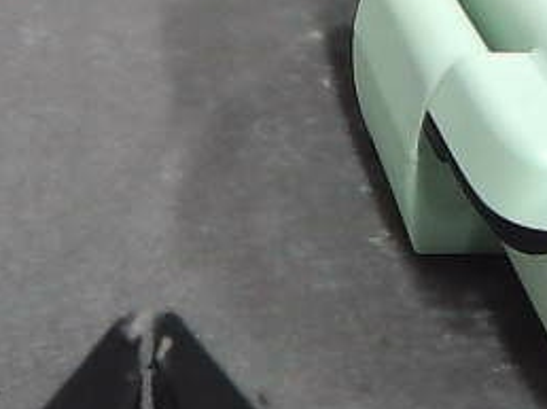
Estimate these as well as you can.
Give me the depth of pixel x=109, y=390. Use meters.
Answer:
Roughly 0.099m
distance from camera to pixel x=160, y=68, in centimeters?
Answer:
Roughly 38.5cm
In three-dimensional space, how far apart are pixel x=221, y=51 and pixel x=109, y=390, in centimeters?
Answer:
Roughly 31.1cm
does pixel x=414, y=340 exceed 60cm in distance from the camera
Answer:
No
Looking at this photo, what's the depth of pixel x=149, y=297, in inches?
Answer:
Roughly 11.3in
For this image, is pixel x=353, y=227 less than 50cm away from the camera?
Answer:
Yes
